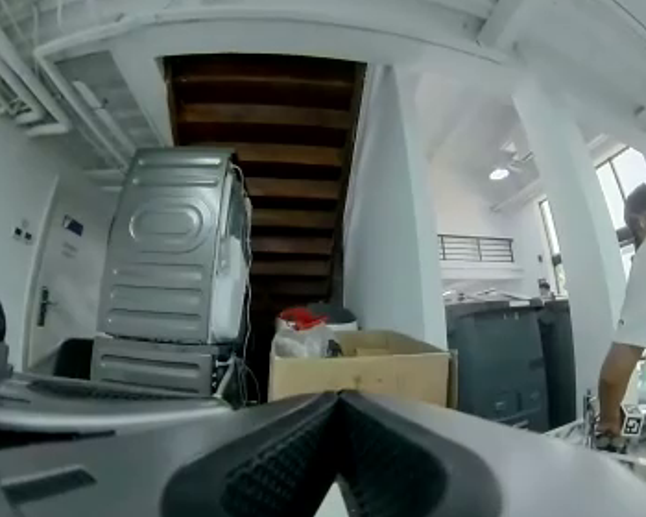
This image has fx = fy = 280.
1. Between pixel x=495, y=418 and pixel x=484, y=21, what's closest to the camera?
Pixel x=495, y=418 is closer.
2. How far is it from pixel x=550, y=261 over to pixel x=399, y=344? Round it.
It comes to 668 centimetres.
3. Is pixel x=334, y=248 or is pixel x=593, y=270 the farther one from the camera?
That's pixel x=334, y=248.
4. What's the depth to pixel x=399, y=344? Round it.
It's 114 centimetres away.
